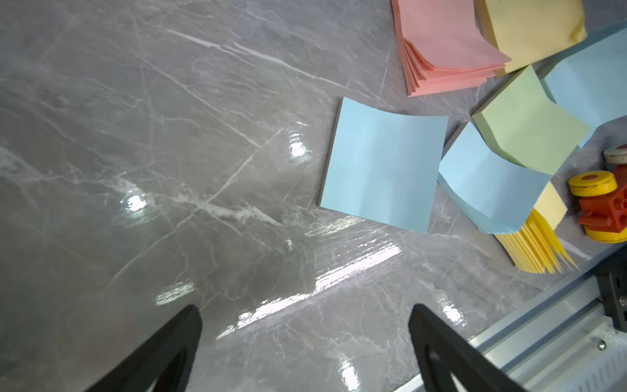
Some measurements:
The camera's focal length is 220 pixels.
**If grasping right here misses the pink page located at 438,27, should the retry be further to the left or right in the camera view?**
right

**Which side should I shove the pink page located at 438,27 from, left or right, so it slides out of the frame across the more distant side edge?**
right

